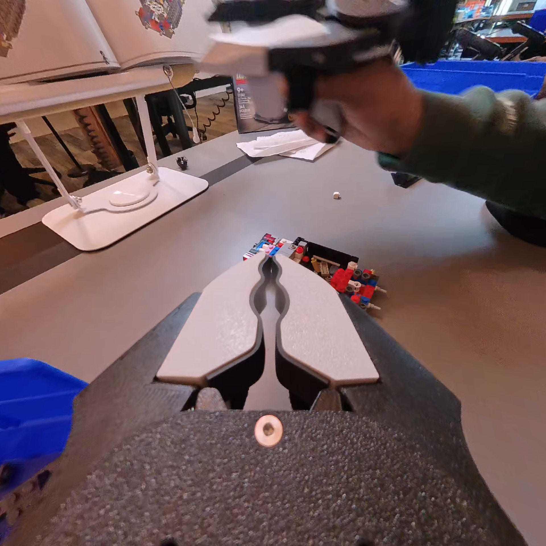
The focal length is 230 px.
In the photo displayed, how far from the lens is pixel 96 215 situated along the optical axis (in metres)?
0.356

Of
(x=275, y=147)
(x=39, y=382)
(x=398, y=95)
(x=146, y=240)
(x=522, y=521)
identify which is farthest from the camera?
(x=275, y=147)

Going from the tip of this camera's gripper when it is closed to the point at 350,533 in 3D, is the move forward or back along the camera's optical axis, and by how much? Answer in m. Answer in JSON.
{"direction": "back", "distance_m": 0.106}

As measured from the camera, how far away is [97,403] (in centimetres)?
5.7

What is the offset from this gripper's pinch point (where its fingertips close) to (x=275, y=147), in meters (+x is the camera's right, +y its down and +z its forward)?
(0.005, -0.250, 0.330)

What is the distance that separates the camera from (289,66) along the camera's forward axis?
0.158 meters

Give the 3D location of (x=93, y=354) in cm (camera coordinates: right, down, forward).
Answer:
(-16.0, 7.3, 20.4)

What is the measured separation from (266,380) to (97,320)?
181 millimetres

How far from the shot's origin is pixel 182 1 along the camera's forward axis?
29.3 cm

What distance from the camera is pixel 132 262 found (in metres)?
0.284

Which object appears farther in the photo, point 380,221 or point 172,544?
point 380,221

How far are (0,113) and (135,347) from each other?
0.301 m

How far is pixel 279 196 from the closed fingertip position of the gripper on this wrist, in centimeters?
26.3

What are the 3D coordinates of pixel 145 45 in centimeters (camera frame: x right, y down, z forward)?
(-14.9, -26.5, 26.6)

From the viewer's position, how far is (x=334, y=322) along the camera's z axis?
0.268 feet

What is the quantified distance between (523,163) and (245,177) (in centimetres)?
36.6

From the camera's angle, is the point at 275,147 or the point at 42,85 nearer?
the point at 42,85

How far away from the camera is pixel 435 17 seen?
0.154 meters

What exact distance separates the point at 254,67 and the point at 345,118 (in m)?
0.095

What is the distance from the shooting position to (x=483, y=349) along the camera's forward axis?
0.191m

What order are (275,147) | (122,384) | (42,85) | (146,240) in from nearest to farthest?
(122,384) → (42,85) → (146,240) → (275,147)

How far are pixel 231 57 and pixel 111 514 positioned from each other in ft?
0.738

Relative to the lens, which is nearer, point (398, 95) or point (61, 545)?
point (61, 545)

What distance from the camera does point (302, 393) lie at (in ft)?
0.233

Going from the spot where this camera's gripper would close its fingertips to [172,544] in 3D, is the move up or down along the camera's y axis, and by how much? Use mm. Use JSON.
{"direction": "down", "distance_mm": 52}

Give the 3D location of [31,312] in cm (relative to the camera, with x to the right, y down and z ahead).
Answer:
(-25.1, 4.1, 23.8)

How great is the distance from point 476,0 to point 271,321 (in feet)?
25.498
